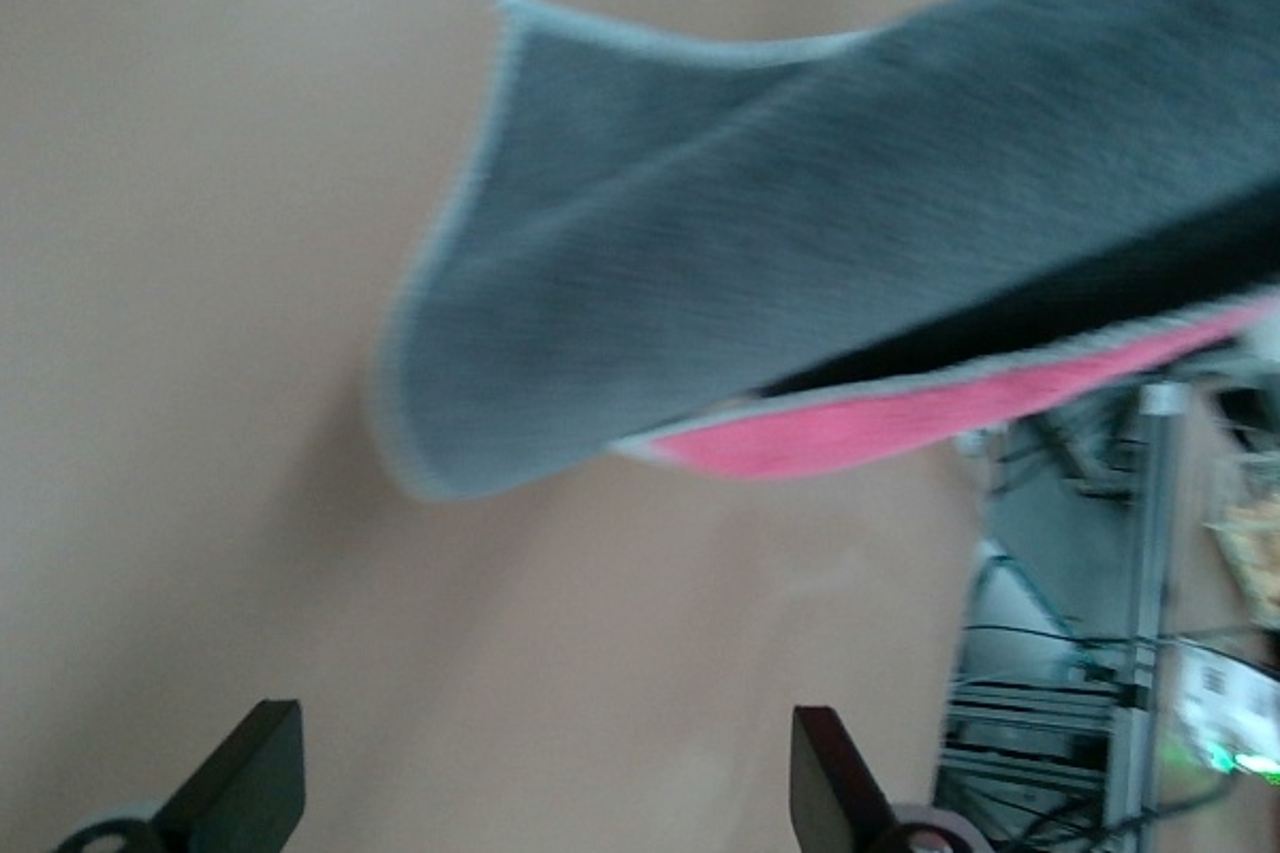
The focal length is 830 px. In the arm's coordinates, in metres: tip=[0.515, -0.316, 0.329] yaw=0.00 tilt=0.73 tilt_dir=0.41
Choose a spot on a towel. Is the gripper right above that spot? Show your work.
Towel: pixel (770, 270)
Spot straight below the gripper: (170, 629)
Gap right in the picture: about 0.041 m
Gap up in the picture: about 0.095 m
Picture right, in the arm's axes = (cos(yaw), sin(yaw)) = (cos(0.00), sin(0.00)) = (1.000, 0.000)
Picture up, in the arm's axes = (-sin(yaw), cos(yaw)) = (0.000, 1.000)
Move = gap right * picture right + gap up * picture up = 0.041 * (1.000, 0.000) + 0.095 * (0.000, 1.000) = (0.041, 0.095) m
New position = tip + move = (0.515, -0.316) + (0.041, 0.095) = (0.556, -0.221) m
Length of the move = sqrt(0.041^2 + 0.095^2) = 0.103 m
Lined up (within 0.02 m)? 0.103 >= 0.02, so no
